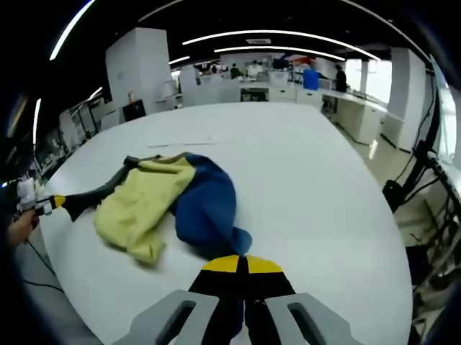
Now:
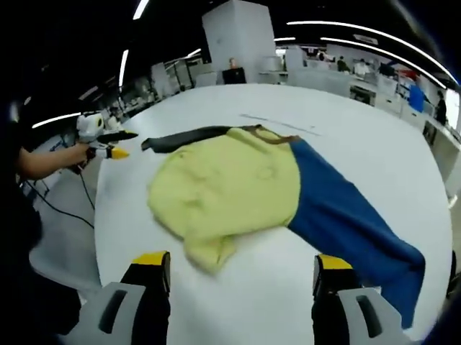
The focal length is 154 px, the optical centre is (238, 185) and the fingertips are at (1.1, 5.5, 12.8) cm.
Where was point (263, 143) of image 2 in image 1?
[167, 165]
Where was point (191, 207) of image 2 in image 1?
[131, 225]
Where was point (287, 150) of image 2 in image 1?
[186, 164]
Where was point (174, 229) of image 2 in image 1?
[123, 243]
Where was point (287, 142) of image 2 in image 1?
[182, 158]
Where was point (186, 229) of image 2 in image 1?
[127, 240]
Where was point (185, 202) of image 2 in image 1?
[124, 222]
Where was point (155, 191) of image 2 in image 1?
[100, 222]
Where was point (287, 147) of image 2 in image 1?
[185, 162]
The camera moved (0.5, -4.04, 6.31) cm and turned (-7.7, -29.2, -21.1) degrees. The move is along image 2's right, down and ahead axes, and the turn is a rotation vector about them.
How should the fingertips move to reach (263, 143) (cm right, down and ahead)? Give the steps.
In image 1: (167, 165)
Lens distortion: small
With the camera's turn undone = (167, 165) rotated by (7.7, 29.2, 21.1) degrees = (263, 137)
Disparity in y = 137 - 143 = -6 px, too small to triangulate
Estimated depth ≈ 30.6 cm
Right of the camera ≈ 5.3 cm
Down from the camera ≈ -8.7 cm
From the fingertips = (right, down, depth) - fingertips = (5.3, -8.7, 30.6) - (1.1, 5.5, 12.8) = (4.2, -14.2, 17.8) cm
Between the fingers? no
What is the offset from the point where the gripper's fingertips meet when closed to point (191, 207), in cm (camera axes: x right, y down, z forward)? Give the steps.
In image 1: (131, 225)
Lens distortion: too large to triangulate
Estimated depth ≈ 21.3 cm
Right of the camera ≈ -6.7 cm
Down from the camera ≈ 3.2 cm
From the fingertips = (right, down, depth) - fingertips = (-6.7, 3.2, 21.3) - (1.1, 5.5, 12.8) = (-7.8, -2.3, 8.5) cm
Between the fingers? no
